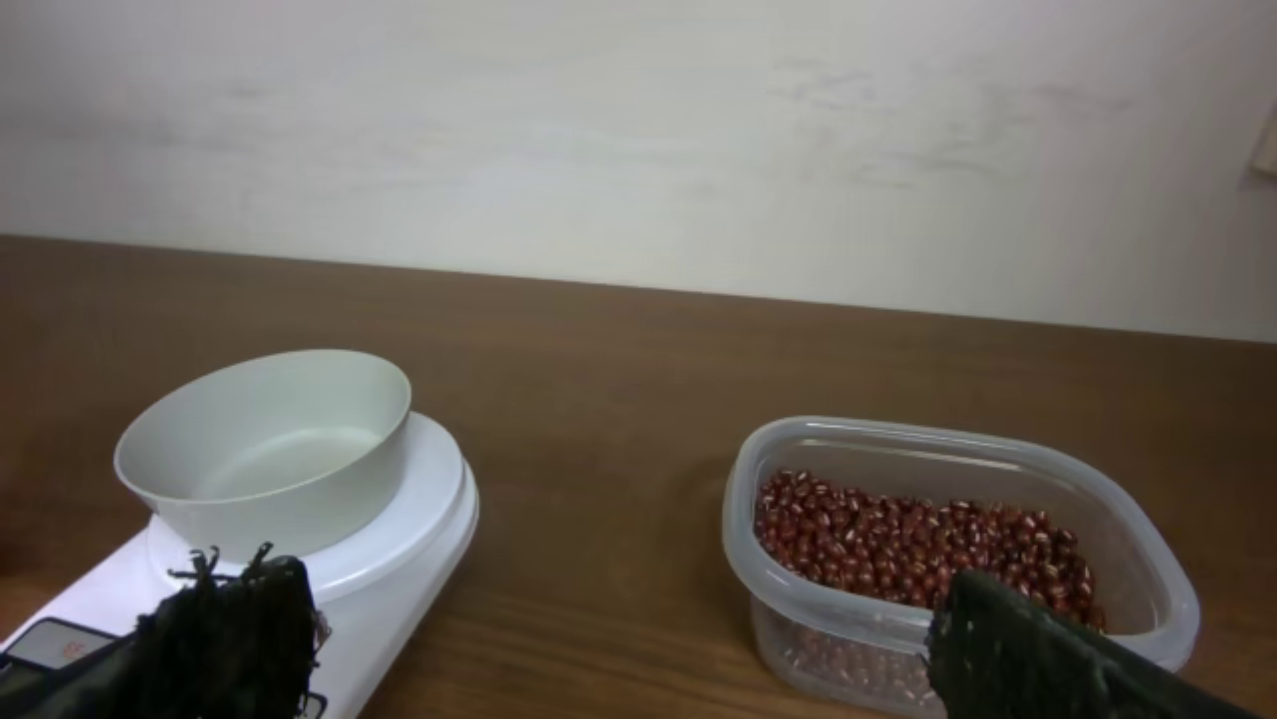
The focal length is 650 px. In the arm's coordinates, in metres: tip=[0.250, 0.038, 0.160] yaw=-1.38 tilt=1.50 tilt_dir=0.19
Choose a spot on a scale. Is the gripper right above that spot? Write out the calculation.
Scale: at (380, 576)
Where the gripper would land: below the picture
Offset right in the picture: about -0.111 m
Offset up in the picture: about 0.131 m
Picture right, in the arm's axes = (cos(yaw), sin(yaw)) = (cos(-1.38), sin(-1.38)) = (0.190, -0.982)
Picture up, in the arm's axes = (-sin(yaw), cos(yaw)) = (0.982, 0.190)
Move = offset right * picture right + offset up * picture up = -0.111 * (0.190, -0.982) + 0.131 * (0.982, 0.190) = (0.108, 0.134) m
New position = tip + move = (0.250, 0.038) + (0.108, 0.134) = (0.358, 0.172) m
Length of the move = sqrt(0.108^2 + 0.134^2) = 0.172 m
Lined up (within 0.02 m)? 0.172 >= 0.02, so no
